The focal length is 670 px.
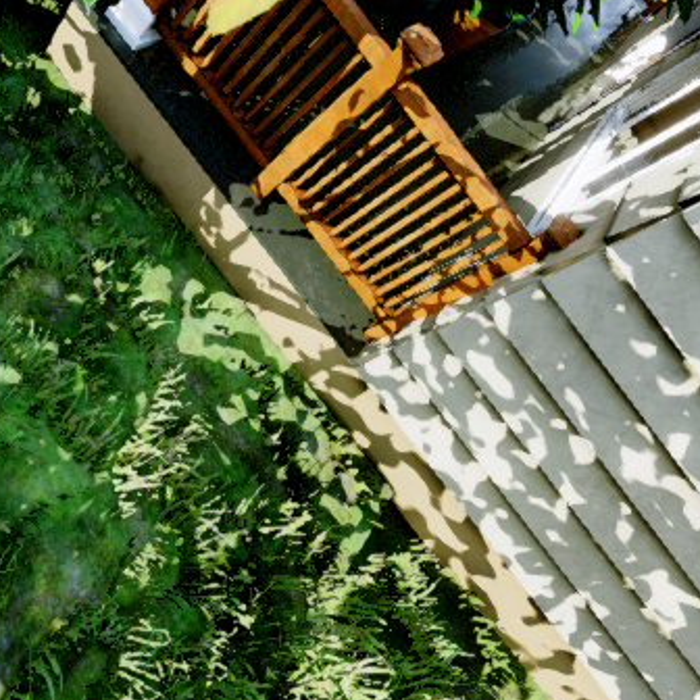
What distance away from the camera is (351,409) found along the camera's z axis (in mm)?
3191

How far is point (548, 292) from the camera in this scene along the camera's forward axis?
2.29 meters

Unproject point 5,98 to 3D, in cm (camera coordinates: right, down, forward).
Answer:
(-149, -108, 270)

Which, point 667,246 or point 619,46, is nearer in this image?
point 667,246

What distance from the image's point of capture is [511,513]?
301 centimetres

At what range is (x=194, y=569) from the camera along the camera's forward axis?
257cm

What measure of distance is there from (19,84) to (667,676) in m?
3.74

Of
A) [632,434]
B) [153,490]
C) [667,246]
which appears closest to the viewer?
[667,246]

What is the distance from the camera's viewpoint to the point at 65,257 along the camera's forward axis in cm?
267

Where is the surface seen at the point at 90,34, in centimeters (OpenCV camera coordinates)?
(-113, -137, 268)

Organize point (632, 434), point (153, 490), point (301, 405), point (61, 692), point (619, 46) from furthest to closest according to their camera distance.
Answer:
1. point (619, 46)
2. point (301, 405)
3. point (153, 490)
4. point (632, 434)
5. point (61, 692)

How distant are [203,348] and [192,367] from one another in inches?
4.1

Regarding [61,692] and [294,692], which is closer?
[61,692]

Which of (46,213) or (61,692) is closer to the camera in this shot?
(61,692)

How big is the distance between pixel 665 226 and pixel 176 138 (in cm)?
196

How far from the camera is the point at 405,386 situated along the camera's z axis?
114 inches

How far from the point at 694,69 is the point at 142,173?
3160mm

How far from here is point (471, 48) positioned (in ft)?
15.6

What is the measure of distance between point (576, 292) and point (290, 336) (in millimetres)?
1367

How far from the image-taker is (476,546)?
3.28 metres

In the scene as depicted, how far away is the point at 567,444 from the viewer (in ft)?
8.63

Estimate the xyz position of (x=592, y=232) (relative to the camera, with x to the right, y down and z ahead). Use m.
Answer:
(0.83, -0.41, 2.26)

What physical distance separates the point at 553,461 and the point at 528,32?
14.5 feet
